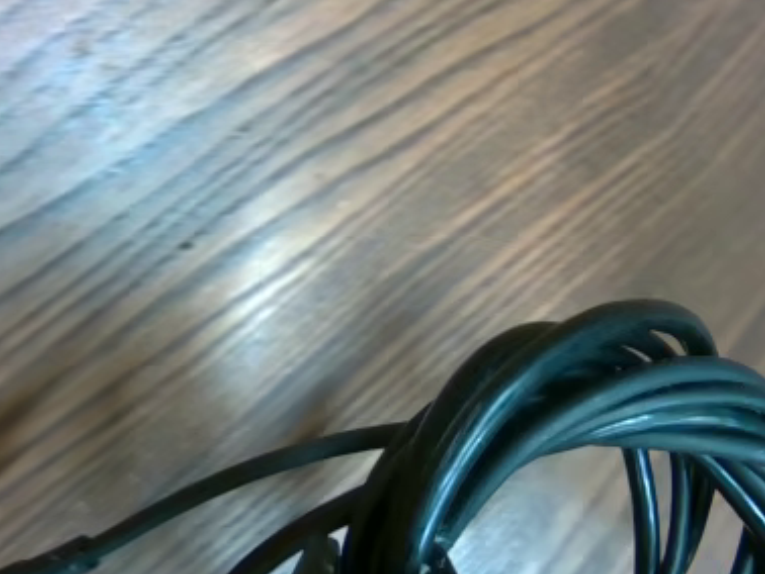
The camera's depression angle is 69°.
